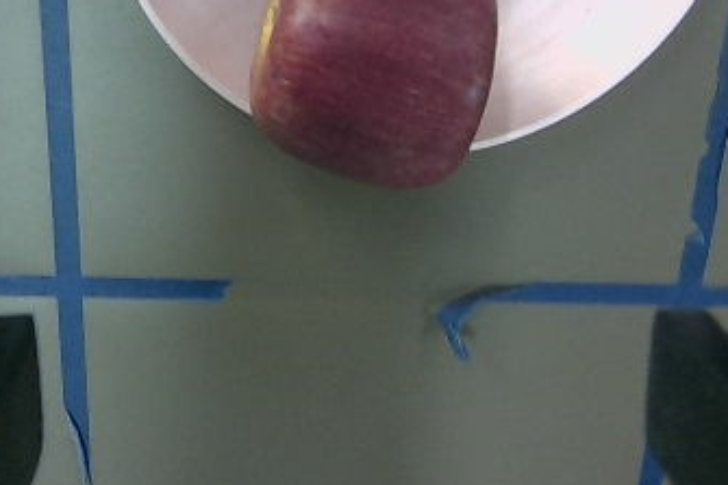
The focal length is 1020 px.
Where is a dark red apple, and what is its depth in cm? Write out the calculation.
Location: (377, 40)
Opposite edges: (263, 25), (489, 87)
Size in pixels = √((489 - 263)² + (87 - 25)²) = 234 px
True size ≈ 6.7 cm
Distance from the camera = focal length · true size / size in pixels = 1020 · 6.7 / 234 = 29.2 cm
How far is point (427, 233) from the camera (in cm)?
38.4
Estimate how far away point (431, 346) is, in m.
0.402
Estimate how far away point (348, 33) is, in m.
0.278
